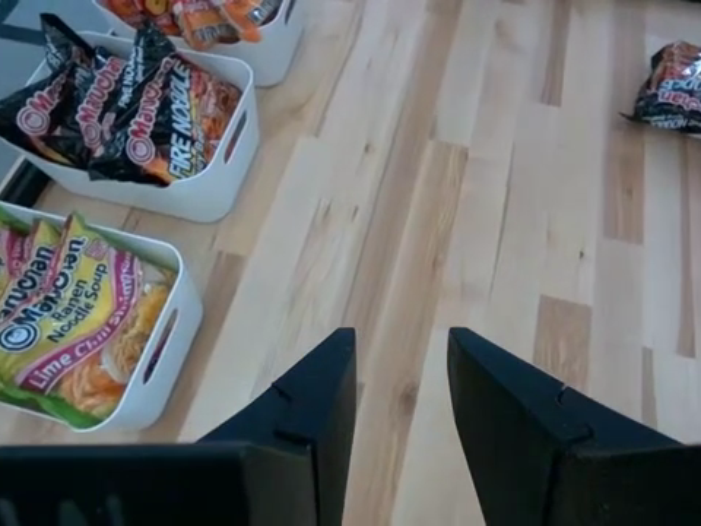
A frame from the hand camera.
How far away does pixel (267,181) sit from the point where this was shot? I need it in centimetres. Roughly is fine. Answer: 48
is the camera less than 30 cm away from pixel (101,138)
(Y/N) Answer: N
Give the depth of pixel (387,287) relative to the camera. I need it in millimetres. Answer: 427
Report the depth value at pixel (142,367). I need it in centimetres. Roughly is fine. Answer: 32
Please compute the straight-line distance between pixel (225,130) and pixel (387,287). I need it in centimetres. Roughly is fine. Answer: 21
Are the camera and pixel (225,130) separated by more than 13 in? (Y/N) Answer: Y
